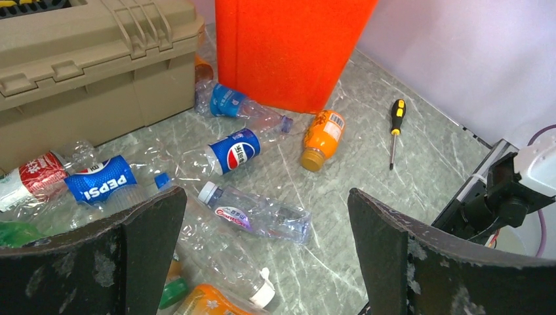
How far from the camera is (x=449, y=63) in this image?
2.280 ft

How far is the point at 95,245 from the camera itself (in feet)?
0.250

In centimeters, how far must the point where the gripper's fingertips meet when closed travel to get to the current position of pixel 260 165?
36.9

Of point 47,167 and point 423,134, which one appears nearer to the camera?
point 47,167

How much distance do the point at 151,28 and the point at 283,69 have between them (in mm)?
237

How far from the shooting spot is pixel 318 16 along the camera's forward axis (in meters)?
0.433

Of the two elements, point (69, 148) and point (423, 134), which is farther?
point (423, 134)

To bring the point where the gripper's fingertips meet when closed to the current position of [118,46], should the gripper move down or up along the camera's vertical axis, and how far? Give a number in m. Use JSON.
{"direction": "up", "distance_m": 0.160}

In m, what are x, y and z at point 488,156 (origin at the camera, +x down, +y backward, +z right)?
(-0.006, -0.644, 0.485)

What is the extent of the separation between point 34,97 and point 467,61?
82.1cm

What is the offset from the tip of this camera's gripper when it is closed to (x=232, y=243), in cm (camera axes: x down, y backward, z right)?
(10.0, -24.7, -5.7)

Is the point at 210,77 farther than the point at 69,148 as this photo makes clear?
Yes

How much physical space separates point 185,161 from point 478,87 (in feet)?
2.266

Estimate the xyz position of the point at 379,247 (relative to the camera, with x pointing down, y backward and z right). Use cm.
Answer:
(3.2, -10.4, 3.8)

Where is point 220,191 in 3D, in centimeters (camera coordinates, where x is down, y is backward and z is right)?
(4.9, -43.6, -8.7)

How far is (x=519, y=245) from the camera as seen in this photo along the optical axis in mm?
524

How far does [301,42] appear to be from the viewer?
47.5cm

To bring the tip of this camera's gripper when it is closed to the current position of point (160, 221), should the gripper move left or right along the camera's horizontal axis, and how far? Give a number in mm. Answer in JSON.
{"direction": "left", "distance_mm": 43}

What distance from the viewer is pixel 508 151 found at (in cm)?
66.6

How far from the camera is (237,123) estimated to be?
56.4cm

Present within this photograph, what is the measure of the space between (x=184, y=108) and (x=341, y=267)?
0.399m

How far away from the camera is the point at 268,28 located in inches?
18.10

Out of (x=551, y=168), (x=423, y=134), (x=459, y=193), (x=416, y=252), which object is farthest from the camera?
(x=423, y=134)

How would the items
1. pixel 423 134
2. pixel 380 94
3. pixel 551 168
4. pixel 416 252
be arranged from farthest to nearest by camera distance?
pixel 380 94 > pixel 423 134 > pixel 551 168 > pixel 416 252

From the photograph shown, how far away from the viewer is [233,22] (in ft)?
1.517

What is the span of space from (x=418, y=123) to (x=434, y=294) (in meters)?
0.679

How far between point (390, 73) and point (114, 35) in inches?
28.35
